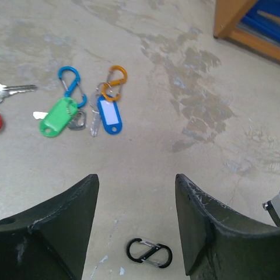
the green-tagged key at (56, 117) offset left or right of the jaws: left: 8.7 centimeters
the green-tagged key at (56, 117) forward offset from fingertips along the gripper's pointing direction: 9.7 centimeters
